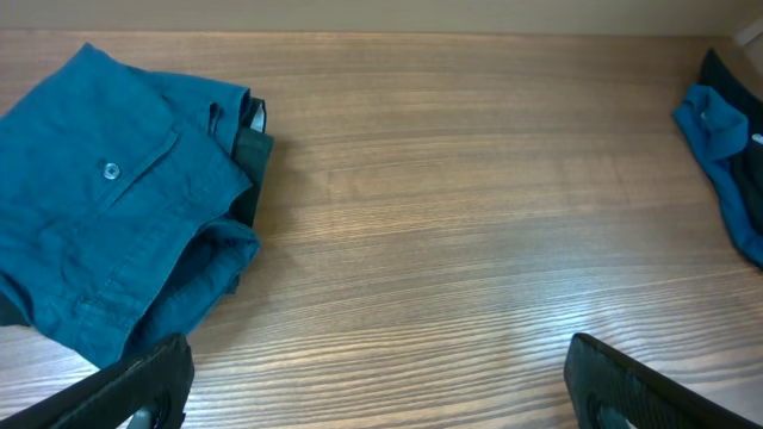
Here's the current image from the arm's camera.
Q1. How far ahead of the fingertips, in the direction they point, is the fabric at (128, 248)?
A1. 22.3 centimetres.

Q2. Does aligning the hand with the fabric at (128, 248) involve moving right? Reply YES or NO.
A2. NO.

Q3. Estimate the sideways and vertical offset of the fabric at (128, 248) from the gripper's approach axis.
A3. Left: 22.6 centimetres / down: 10.5 centimetres.

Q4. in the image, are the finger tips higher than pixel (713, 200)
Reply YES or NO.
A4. NO.

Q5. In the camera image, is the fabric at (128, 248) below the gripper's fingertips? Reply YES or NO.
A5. NO.

